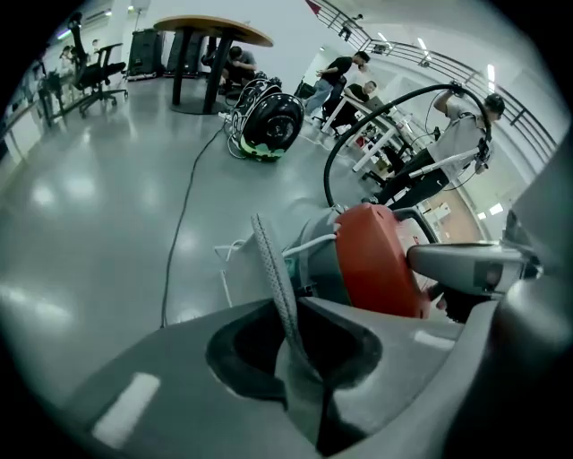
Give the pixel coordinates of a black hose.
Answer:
[358, 126]

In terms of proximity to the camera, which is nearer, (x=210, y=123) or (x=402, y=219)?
(x=402, y=219)

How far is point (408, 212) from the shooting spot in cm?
16.4

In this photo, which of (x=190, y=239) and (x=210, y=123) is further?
(x=210, y=123)

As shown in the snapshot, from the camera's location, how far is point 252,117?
0.532 meters

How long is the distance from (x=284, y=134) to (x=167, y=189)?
1.993 ft

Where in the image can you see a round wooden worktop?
(214,30)

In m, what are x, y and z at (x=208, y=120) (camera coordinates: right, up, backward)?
(-0.605, 0.839, -0.770)

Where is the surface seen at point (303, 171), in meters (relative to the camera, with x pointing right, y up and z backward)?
(0.119, 0.426, -0.928)

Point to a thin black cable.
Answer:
[179,223]

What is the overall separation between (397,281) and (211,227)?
53.2 cm

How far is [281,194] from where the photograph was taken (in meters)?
0.705

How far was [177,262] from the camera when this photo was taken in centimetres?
35.8

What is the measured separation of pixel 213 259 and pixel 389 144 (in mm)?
4258

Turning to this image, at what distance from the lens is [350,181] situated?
1.256 metres

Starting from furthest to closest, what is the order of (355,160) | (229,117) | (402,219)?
1. (355,160)
2. (229,117)
3. (402,219)

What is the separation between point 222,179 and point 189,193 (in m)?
0.169

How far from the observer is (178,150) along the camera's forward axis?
54.4cm

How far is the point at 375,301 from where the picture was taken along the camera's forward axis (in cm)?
11.1

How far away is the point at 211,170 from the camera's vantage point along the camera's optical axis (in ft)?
1.906
